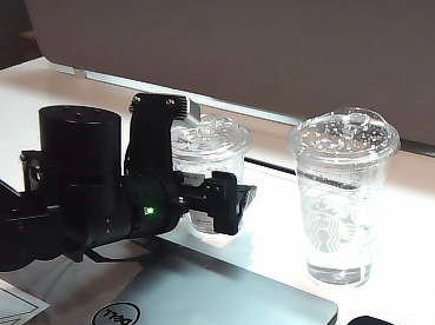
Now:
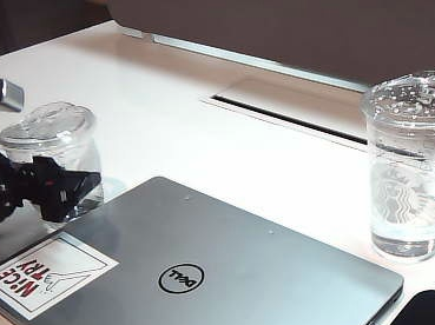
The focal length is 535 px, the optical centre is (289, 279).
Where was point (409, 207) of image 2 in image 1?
[339, 237]
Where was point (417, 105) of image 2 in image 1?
[340, 141]
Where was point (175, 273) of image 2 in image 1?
[109, 313]
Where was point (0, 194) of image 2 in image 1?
moved
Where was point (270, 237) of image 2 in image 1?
[206, 271]
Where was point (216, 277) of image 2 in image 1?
[152, 315]
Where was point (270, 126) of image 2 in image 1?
hidden
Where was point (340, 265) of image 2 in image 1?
[276, 296]
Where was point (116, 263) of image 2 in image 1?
[47, 305]
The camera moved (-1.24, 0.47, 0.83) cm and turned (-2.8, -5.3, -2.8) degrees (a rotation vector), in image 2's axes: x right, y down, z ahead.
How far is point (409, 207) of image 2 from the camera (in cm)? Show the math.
Same point in image 1: (339, 237)
Lens distortion: small
Without the rotation = (339, 237) rotated by (2.8, 5.3, 2.8) degrees = (393, 214)
Parallax in x = 393 − 409 = -16 px
Pixels from centre = 393 − 289 = 104 px
Depth = (focal length × move right − pixels from centre × move ahead) / parallax = (535 × (-1.24) − 104 × 0.83) / (-16) = (-663.4 − 86.32) / (-16) = -749.72 / (-16) = 46.9 cm
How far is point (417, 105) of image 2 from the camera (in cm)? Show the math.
Same point in image 1: (340, 141)
Lens distortion: small
Without the rotation = (340, 141) rotated by (2.8, 5.3, 2.8) degrees = (399, 115)
Parallax in x = 399 − 417 = -18 px
Pixels from centre = 399 − 289 = 110 px
Depth = (focal length × move right − pixels from centre × move ahead) / parallax = (535 × (-1.24) − 110 × 0.83) / (-18) = (-663.4 − 91.3) / (-18) = -754.7 / (-18) = 41.9 cm
